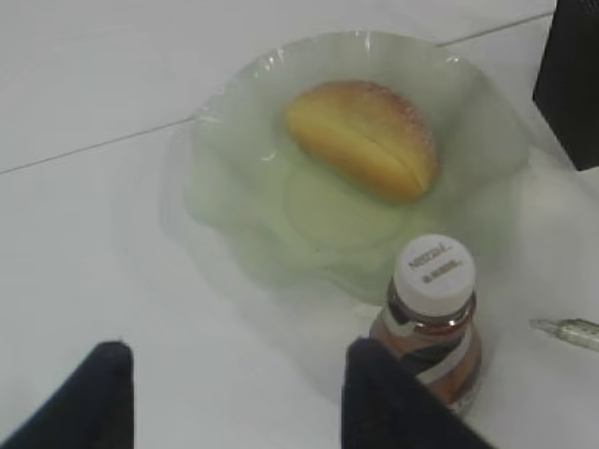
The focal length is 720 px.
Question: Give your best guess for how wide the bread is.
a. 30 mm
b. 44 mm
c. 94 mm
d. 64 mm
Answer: d. 64 mm

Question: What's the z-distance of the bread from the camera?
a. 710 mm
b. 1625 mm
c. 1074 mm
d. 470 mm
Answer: d. 470 mm

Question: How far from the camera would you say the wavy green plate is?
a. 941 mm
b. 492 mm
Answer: b. 492 mm

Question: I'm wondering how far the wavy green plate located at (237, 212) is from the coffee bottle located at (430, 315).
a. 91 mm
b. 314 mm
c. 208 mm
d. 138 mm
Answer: c. 208 mm

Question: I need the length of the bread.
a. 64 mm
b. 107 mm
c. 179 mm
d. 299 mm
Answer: b. 107 mm

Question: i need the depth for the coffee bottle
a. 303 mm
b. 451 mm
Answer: a. 303 mm

